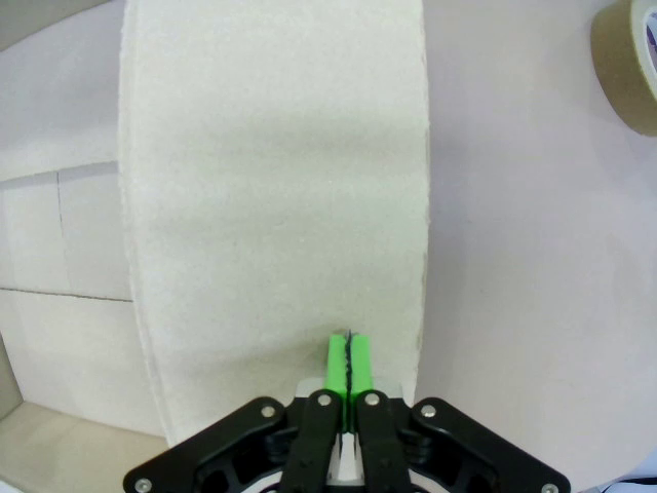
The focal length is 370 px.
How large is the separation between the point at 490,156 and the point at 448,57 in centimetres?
6.7

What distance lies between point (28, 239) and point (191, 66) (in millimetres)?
233

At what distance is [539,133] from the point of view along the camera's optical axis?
0.660 ft

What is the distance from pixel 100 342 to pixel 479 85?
1.059ft

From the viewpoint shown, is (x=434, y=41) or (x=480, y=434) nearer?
(x=480, y=434)

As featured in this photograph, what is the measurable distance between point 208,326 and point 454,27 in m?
0.217

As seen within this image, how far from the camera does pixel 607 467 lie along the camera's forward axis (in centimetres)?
26.5

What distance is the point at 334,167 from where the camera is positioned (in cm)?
11.9

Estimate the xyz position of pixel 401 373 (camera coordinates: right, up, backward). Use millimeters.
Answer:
(30, -48, -142)

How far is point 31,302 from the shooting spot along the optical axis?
0.766ft

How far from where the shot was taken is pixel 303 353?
13.3cm

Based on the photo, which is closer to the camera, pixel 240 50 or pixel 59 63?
pixel 240 50

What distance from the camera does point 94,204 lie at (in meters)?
0.216

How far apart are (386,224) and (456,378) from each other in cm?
16.5

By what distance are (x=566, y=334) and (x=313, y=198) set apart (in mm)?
227

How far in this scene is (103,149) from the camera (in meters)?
0.207

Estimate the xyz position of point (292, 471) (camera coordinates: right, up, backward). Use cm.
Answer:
(-0.8, -4.8, -7.1)

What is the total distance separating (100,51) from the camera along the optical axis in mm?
190

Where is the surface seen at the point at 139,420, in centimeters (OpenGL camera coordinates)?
(-15.7, -13.7, -25.3)

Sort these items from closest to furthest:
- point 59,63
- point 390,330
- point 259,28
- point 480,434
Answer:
1. point 480,434
2. point 259,28
3. point 390,330
4. point 59,63

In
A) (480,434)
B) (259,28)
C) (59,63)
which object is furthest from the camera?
(59,63)

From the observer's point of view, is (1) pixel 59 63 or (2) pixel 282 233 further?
(1) pixel 59 63

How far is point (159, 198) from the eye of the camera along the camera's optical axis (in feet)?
0.379
